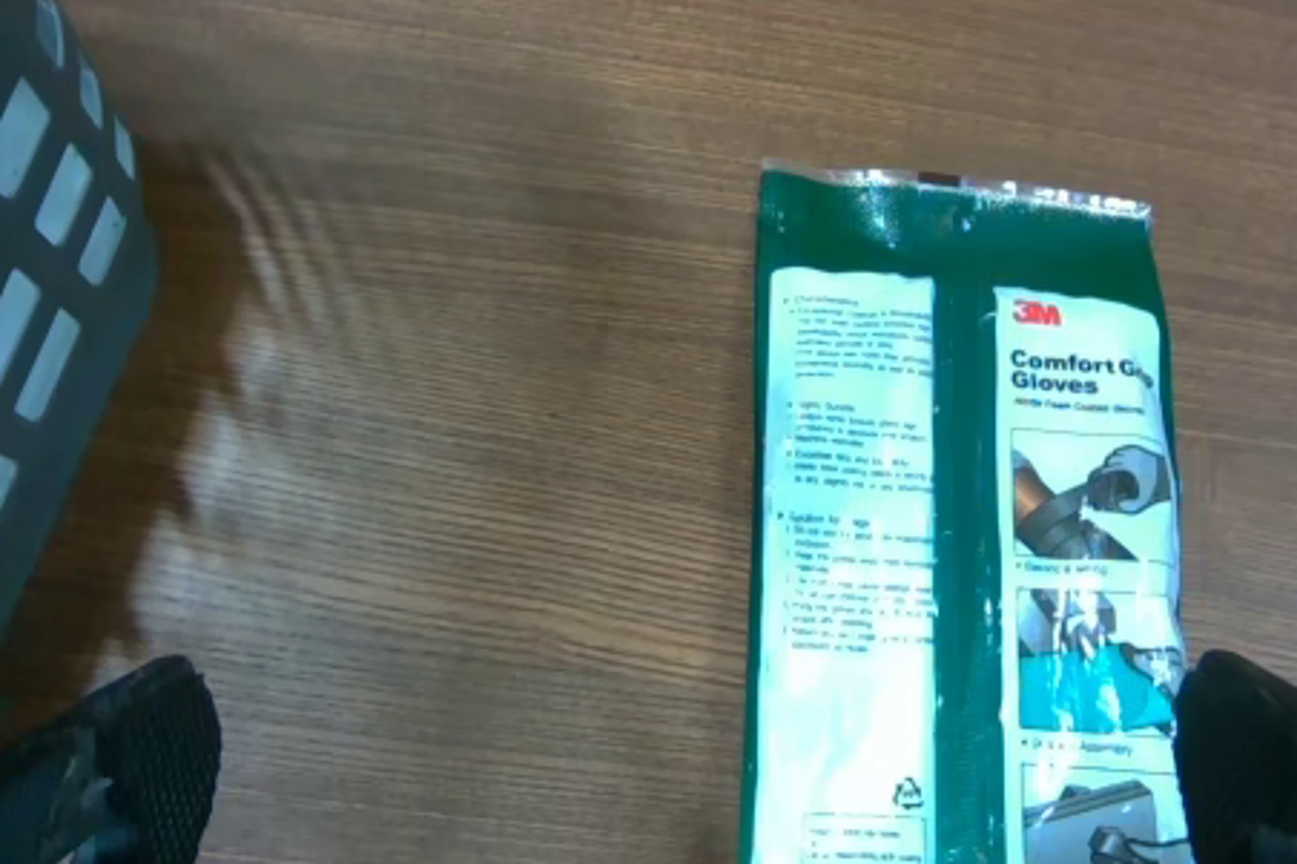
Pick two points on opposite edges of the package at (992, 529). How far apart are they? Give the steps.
True size ≈ 12.4 cm
Opposite edges: (756, 529), (1177, 529)
Size in the image = 1177 - 756 = 421 px
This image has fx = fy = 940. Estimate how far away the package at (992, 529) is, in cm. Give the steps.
Distance from the camera = focal length · true size / size in the image = 940 · 12.4 / 421 = 27.7 cm
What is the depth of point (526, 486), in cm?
27.4
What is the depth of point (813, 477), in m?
0.271
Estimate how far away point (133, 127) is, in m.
0.299
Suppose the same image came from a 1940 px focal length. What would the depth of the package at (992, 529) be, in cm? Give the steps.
Distance from the camera = focal length · true size / size in the image = 1940 · 12.4 / 421 = 57.1 cm
